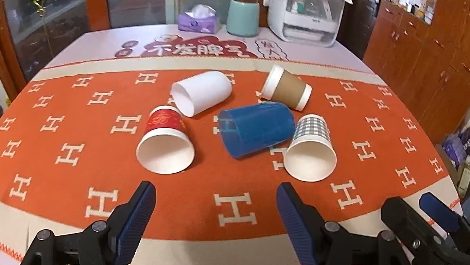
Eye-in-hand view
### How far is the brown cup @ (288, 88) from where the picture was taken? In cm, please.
36.4 cm

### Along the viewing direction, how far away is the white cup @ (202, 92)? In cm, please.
34.1 cm

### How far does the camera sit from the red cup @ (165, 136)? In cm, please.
24.6 cm

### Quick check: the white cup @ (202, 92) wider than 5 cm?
Yes

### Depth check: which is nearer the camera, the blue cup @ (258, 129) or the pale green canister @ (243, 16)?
The blue cup

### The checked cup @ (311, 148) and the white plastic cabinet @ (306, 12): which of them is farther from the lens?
The white plastic cabinet

